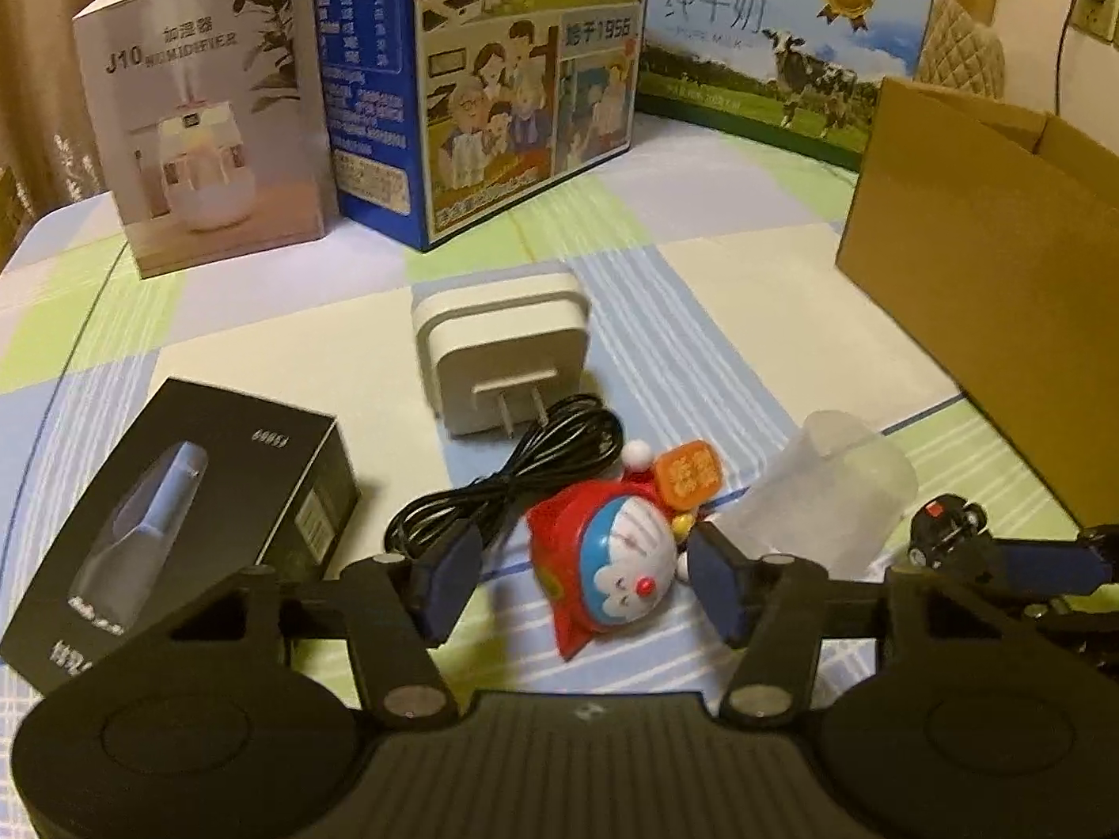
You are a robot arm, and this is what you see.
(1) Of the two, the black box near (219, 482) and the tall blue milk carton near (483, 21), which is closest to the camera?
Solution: the black box
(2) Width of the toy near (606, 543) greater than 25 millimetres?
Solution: yep
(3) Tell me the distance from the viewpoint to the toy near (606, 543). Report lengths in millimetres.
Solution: around 158 millimetres
